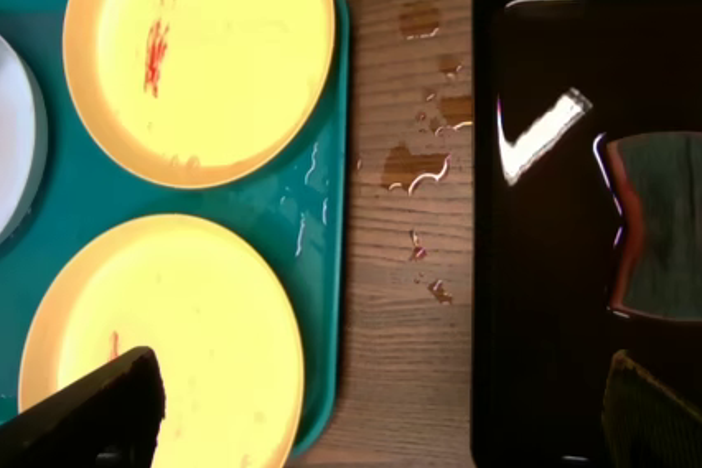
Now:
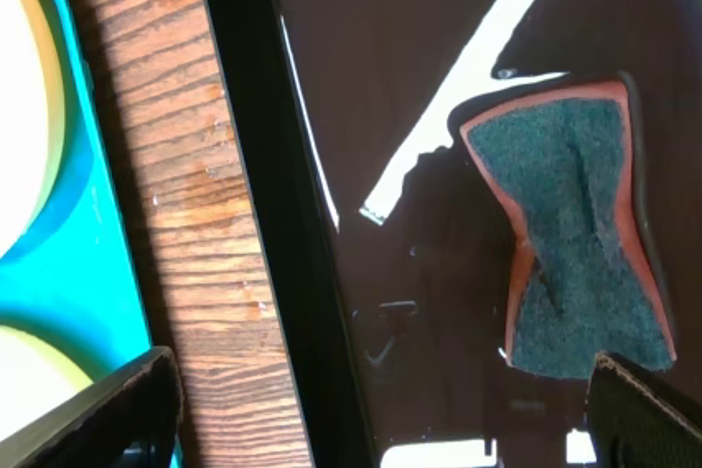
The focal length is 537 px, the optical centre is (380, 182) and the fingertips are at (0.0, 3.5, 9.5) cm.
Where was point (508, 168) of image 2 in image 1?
[641, 171]
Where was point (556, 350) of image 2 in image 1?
[658, 295]
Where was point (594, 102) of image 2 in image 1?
out of view
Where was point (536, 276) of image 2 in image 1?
[648, 243]
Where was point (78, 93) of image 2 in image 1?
[339, 76]
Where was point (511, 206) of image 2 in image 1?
[633, 197]
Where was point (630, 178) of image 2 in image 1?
out of view
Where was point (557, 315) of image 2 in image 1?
[663, 271]
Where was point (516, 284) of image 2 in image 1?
[631, 248]
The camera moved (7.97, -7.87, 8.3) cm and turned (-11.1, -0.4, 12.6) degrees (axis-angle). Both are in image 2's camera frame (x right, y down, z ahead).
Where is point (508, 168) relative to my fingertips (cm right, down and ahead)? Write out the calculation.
Same point in image 1: (641, 171)
Lens distortion: small
Corrected for the turn = (641, 171) rotated by (11.1, 0.4, -12.6) degrees = (634, 6)
Parallax in y = 6 − 168 = -162 px
Pixels from centre = 6 − 182 = -176 px
Depth = (focal length × move down − pixels from centre × move ahead) / parallax = (537 × (-7.87) − (-176) × 8.3) / (-162) = (-4226.19 − (-1460.8)) / (-162) = -2765.39 / (-162) = 17.1 cm
Right of the camera = (x − centre x) × depth / focal length = (508 − 380) × 17.1 / 537 = 4.1 cm
Down from the camera = (y − centre y) × depth / focal length = (168 − 182) × 17.1 / 537 = -0.4 cm
Offset = (right, down, depth) − fingertips = (4.1, -0.4, 17.1) − (0.0, 3.5, 9.5) = (4.1, -3.9, 7.6) cm
Would closing now pinch that exact spot? no
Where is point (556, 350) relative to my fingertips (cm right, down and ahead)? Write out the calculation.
Same point in image 1: (658, 295)
Lens distortion: small
Corrected for the turn = (658, 295) rotated by (11.1, 0.4, -12.6) degrees = (666, 128)
Parallax in y = 128 − 350 = -222 px
Pixels from centre = 128 − 182 = -54 px
Depth = (focal length × move down − pixels from centre × move ahead) / parallax = (537 × (-7.87) − (-54) × 8.3) / (-222) = (-4226.19 − (-448.2)) / (-222) = -3777.99 / (-222) = 17.0 cm
Right of the camera = (x − centre x) × depth / focal length = (556 − 380) × 17.0 / 537 = 5.6 cm
Down from the camera = (y − centre y) × depth / focal length = (350 − 182) × 17.0 / 537 = 5.3 cm
Offset = (right, down, depth) − fingertips = (5.6, 5.3, 17.0) − (0.0, 3.5, 9.5) = (5.6, 1.8, 7.5) cm
Would closing now pinch that exact spot? no
